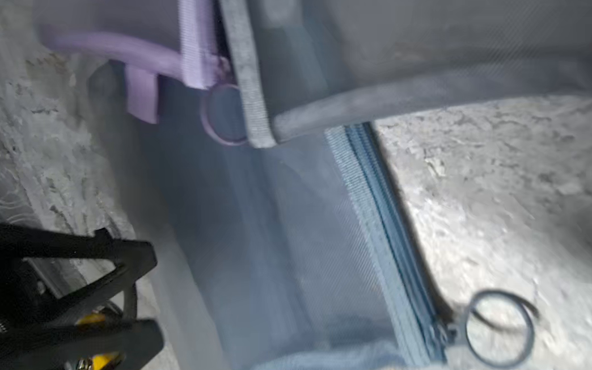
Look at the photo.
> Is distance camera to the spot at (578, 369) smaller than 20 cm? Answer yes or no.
yes
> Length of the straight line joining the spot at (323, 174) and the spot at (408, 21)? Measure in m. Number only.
0.063
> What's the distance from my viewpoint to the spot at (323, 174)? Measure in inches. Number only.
6.1
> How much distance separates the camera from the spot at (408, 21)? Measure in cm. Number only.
11.8
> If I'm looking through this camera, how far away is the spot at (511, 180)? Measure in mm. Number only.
110
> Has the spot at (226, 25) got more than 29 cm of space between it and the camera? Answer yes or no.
no
